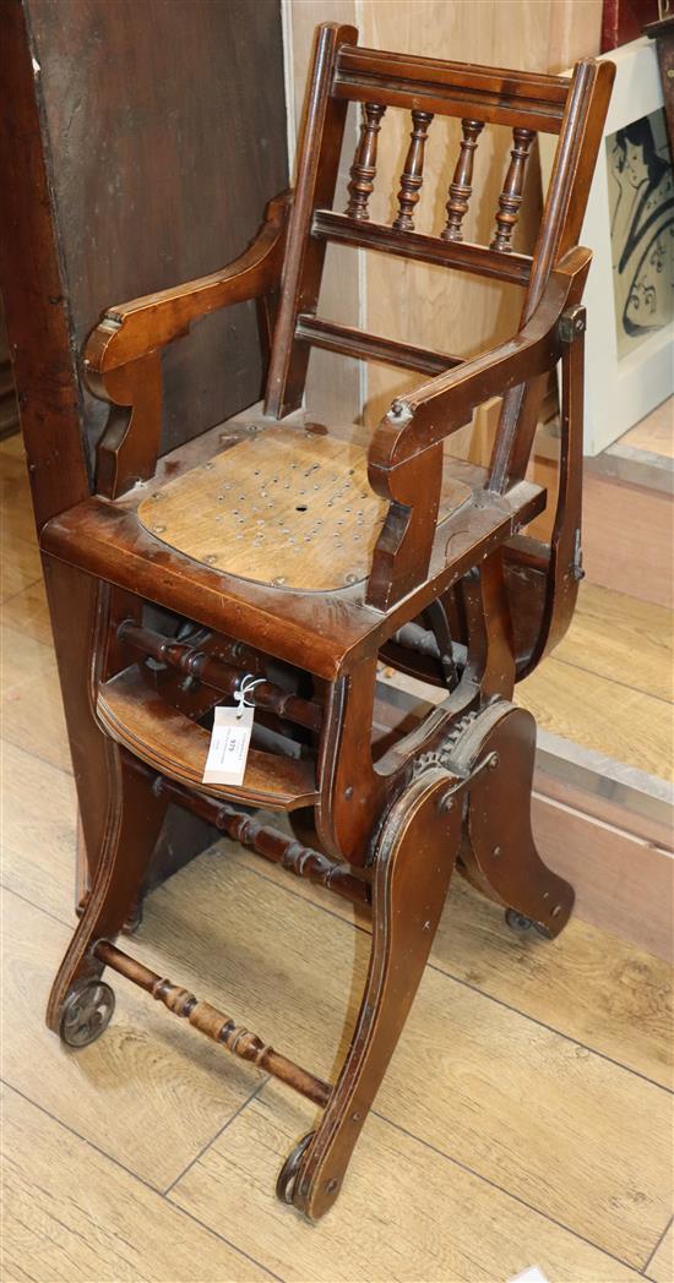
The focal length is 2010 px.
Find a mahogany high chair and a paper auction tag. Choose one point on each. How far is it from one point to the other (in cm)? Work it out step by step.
Mahogany high chair: at (338, 580), depth ≈ 149.2 cm
Paper auction tag: at (228, 746), depth ≈ 154.1 cm
Gap in the image plane ≈ 15.1 cm
Depth gap = 154.1 - 149.2 = 4.9 cm
Distance = √(gap in the image plane² + depth gap²) = √(15.1² + 4.9²) = 15.9 cm
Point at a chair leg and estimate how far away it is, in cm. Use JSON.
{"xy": [387, 981], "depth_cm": 159.2}
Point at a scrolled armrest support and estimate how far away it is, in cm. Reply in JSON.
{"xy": [439, 420], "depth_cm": 142.9}
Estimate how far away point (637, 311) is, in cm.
217.7
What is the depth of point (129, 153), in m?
1.554
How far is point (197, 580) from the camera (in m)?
1.498
